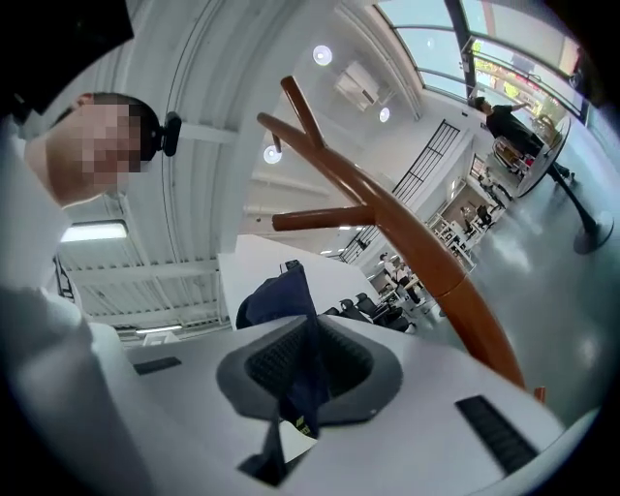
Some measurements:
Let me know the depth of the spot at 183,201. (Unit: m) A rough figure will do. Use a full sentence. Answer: From the viewpoint of this photo, the spot at 183,201 is 1.4 m away.
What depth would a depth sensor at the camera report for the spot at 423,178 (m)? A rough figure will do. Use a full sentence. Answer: From the viewpoint of this photo, the spot at 423,178 is 4.3 m away.
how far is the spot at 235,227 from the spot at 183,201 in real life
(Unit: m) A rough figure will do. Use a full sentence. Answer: The distance from the spot at 183,201 to the spot at 235,227 is 0.7 m.
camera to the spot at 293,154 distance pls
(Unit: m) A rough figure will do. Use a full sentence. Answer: Relative to the camera, the spot at 293,154 sits at a depth of 4.9 m.
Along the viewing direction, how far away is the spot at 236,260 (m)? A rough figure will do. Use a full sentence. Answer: The camera's distance to the spot at 236,260 comes out to 2.3 m.
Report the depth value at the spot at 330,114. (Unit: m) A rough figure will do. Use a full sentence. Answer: Seen from the camera, the spot at 330,114 lies at a depth of 4.0 m.
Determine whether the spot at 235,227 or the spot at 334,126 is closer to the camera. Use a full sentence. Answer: When the spot at 235,227 and the spot at 334,126 are compared by distance to the camera, the closer is the spot at 235,227.
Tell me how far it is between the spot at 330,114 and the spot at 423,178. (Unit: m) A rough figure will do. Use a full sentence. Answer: From the spot at 330,114 to the spot at 423,178 it is 4.0 m.
